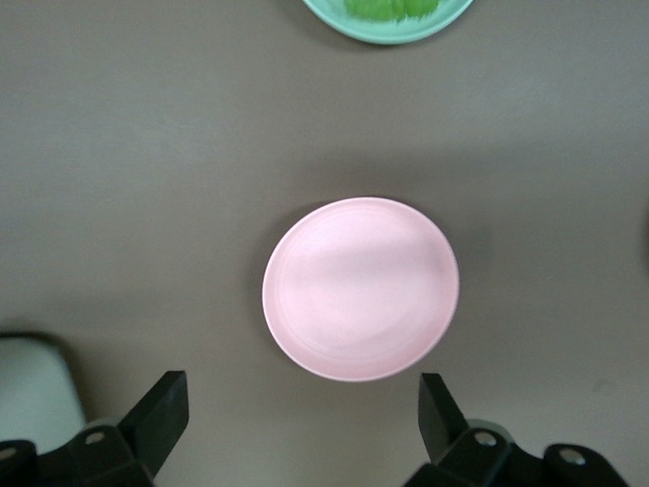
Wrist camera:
Estimate the distance from the camera to point <623, 338>. I need it in cm. Answer in a sentence.
Answer: The z-distance from the camera to point <623, 338> is 48.0 cm.
Estimate the distance from the camera to point <486, 339>. I need it in cm. Answer in a sentence.
Answer: The z-distance from the camera to point <486, 339> is 46.1 cm.
Estimate the distance from the camera to point <89, 355>. I need it in cm. Answer in a sentence.
Answer: The z-distance from the camera to point <89, 355> is 41.4 cm.
